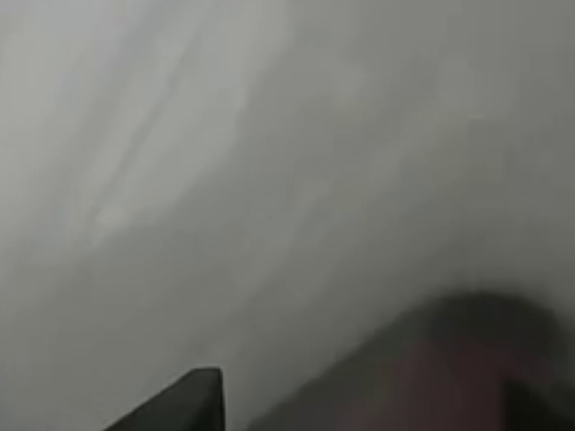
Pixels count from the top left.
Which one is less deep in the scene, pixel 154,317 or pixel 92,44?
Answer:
Pixel 92,44.
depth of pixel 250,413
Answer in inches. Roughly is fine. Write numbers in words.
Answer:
Eight inches.
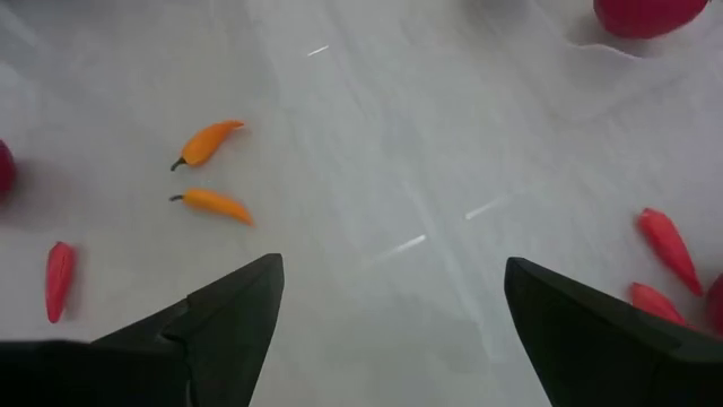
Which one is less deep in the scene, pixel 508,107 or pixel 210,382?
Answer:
Pixel 210,382.
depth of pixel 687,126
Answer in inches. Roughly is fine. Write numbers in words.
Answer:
Ten inches.
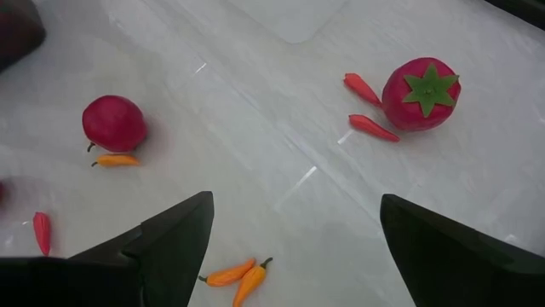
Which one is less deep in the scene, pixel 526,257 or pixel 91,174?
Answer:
Pixel 526,257.
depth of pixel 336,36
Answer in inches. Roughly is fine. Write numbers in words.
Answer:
Fourteen inches.
